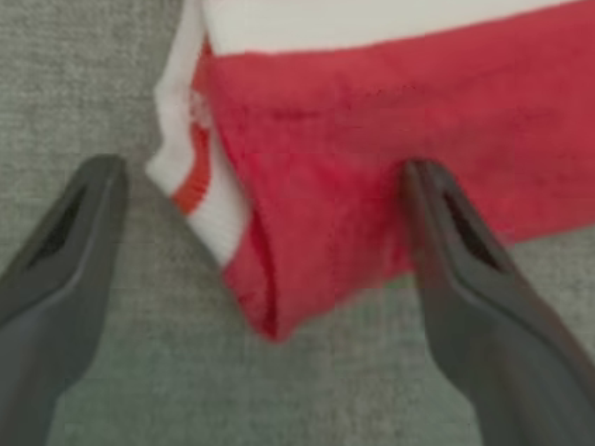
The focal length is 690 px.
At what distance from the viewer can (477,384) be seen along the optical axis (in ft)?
0.271

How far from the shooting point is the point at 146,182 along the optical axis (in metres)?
0.105

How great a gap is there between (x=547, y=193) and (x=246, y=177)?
5.0 centimetres

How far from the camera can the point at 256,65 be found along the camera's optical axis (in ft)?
0.332

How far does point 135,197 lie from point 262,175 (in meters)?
0.020

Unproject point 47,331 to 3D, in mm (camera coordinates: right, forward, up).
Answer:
(-28, 76, -12)

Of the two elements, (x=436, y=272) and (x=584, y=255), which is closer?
(x=436, y=272)

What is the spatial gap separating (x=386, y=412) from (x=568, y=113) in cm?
5.6

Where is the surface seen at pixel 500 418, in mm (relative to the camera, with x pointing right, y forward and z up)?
(21, 77, -20)

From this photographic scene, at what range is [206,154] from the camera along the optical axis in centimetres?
10.1

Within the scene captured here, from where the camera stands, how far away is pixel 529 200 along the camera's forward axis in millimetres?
115

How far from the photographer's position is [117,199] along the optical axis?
9.7 cm

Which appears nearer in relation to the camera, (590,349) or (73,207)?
(73,207)

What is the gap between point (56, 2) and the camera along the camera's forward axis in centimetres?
10.1

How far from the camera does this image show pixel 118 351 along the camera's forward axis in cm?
10.5

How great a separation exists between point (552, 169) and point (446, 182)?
0.024m

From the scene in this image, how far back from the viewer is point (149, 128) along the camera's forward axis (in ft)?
0.342

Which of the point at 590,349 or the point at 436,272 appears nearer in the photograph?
the point at 436,272

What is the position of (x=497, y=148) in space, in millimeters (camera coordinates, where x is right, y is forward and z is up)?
(31, 110, 12)

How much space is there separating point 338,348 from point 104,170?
1.80 inches

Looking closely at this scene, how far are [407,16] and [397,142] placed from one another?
0.066 ft
